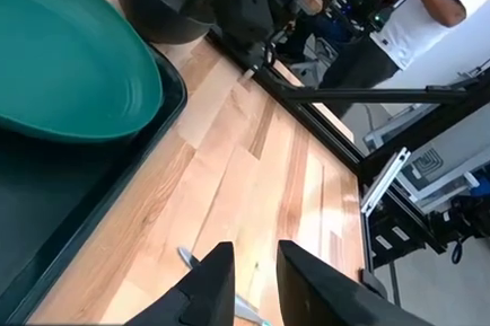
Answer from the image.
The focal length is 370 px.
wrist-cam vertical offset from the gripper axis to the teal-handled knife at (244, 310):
17.6 cm down.
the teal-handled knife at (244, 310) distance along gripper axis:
20.4 cm.
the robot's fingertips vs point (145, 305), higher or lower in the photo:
Higher.
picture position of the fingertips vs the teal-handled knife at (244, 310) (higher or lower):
Higher.
